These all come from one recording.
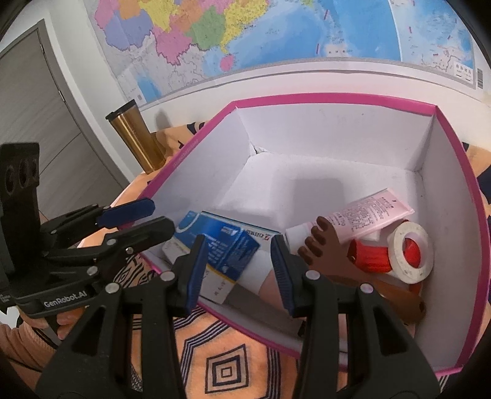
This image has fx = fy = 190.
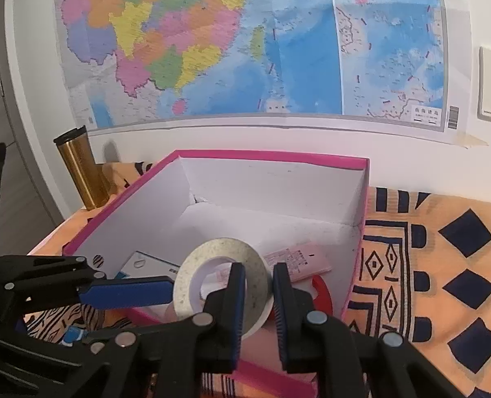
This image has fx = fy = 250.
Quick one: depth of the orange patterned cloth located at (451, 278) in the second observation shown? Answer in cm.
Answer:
Roughly 21.5 cm
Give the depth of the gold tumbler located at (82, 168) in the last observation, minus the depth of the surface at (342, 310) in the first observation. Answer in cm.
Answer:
41.8 cm
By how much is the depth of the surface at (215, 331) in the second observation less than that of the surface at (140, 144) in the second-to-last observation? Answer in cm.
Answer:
34.1 cm
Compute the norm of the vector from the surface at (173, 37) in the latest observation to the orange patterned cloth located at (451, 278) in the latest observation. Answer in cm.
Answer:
Roughly 52.6 cm
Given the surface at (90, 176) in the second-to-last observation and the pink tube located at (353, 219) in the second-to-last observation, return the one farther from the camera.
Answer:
The surface at (90, 176) in the second-to-last observation
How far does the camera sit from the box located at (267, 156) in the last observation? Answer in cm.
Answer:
Roughly 31.9 cm
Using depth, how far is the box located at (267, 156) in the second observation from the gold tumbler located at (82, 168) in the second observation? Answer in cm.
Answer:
Roughly 42.8 cm
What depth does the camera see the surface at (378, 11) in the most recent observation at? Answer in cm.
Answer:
Roughly 18.9 cm
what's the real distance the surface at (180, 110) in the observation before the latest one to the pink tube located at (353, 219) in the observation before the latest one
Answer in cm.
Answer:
Roughly 45.4 cm
